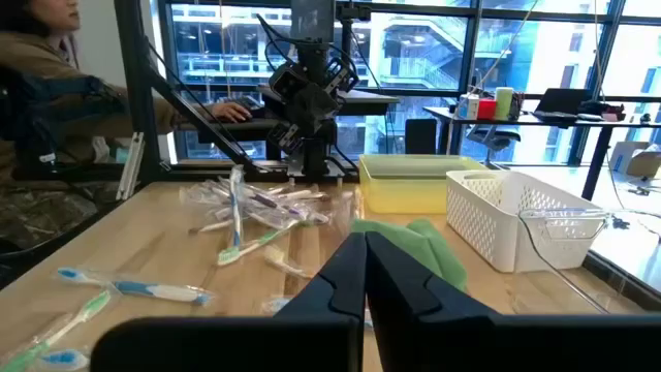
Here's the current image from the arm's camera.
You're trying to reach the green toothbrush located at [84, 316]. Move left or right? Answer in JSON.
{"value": "left"}

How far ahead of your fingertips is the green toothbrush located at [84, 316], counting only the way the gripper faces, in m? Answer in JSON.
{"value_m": 0.167}

